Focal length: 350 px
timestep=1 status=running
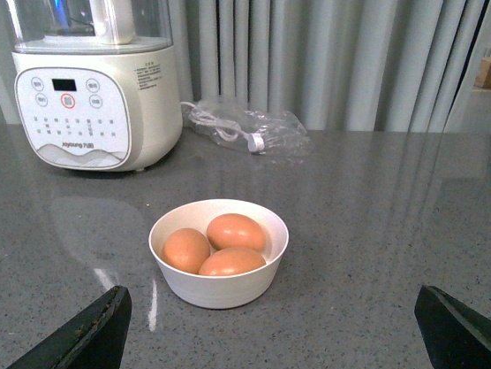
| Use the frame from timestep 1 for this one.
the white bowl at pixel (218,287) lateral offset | left by 0.02 metres |
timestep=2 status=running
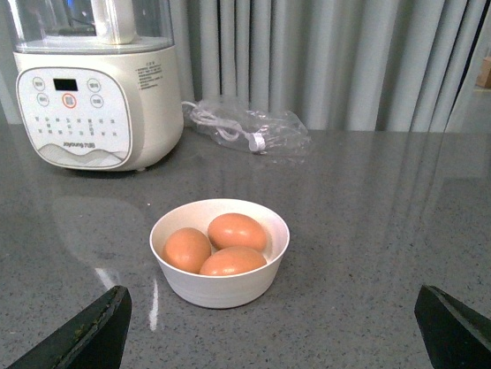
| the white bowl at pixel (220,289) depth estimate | 0.26 metres |
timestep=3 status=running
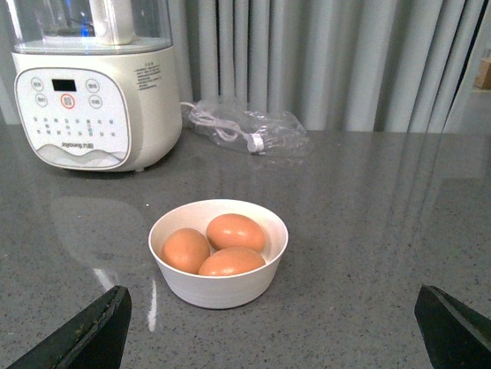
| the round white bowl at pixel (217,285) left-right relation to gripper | left |
